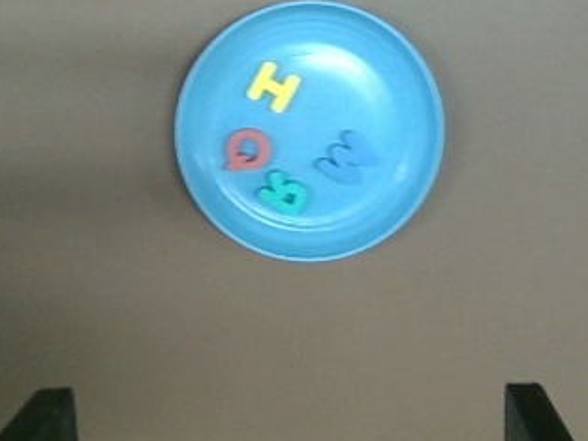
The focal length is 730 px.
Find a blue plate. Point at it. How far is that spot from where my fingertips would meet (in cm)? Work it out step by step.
Where the fingertips would meet: at (292, 395), depth ≈ 16.4 cm
Blue plate: at (309, 128), depth ≈ 55.7 cm
Ahead = object depth − fingertip depth = 55.7 − 16.4 = 39.3 cm
Right of the fingertips ≈ -1.3 cm
Down from the fingertips ≈ -6.1 cm
Distance = √(ahead² + right² + down²) = √(39.3² + (-1.3)² + (-6.1)²) = 39.8 cm
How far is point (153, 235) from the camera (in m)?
0.57
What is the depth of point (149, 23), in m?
0.54
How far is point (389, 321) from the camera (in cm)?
59.6
